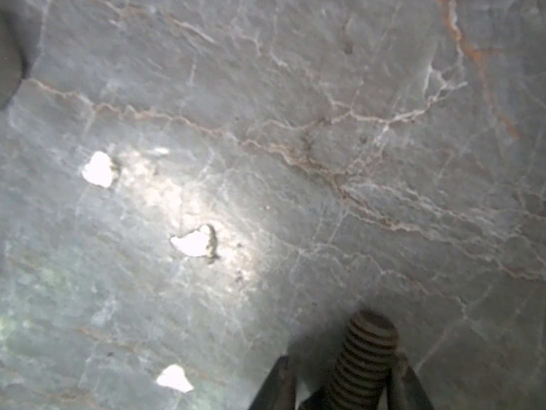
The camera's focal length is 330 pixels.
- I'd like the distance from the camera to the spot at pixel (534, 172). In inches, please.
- 2.8 inches
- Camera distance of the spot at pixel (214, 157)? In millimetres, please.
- 89 millimetres
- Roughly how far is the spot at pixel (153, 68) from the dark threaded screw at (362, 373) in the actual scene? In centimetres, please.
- 8.7 centimetres
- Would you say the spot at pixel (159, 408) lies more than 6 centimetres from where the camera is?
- yep
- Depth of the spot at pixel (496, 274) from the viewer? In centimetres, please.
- 8.0 centimetres
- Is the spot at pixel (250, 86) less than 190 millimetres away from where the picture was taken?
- yep
